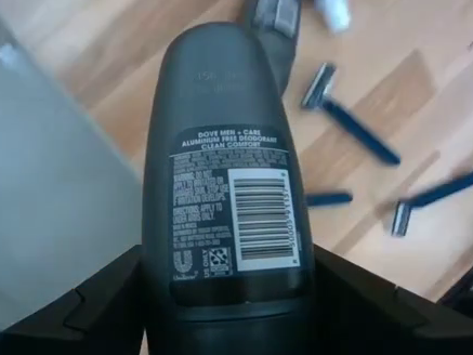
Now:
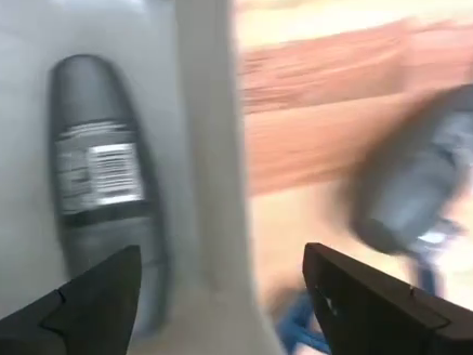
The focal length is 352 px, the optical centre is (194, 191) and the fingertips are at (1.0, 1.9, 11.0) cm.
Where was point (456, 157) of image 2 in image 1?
[284, 29]
